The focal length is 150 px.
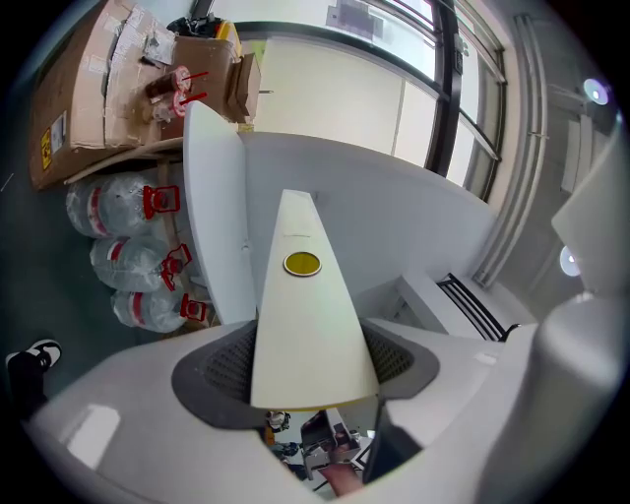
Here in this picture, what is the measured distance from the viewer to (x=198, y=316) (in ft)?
2.065

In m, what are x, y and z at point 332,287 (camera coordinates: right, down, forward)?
(0.012, 0.027, 0.105)

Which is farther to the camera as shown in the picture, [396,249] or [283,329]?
[396,249]

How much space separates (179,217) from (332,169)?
876 millimetres

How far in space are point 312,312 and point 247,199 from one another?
38.04 inches

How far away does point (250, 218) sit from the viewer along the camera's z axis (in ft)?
3.097

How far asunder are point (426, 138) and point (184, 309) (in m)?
2.436

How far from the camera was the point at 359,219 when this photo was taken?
112.2cm

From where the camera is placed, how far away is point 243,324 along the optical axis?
74mm

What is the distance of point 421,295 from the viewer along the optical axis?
1379mm

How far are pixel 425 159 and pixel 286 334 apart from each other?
2042 mm

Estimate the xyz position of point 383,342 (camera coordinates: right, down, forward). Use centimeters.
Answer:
(3.4, 4.5, 6.3)

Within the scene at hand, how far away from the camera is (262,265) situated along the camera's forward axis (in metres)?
1.174

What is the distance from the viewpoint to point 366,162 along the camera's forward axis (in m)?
0.891

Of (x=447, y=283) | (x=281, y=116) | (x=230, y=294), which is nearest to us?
(x=230, y=294)

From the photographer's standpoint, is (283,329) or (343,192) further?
(343,192)

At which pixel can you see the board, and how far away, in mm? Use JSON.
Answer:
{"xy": [305, 294], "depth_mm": 99}

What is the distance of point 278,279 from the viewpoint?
0.346 feet
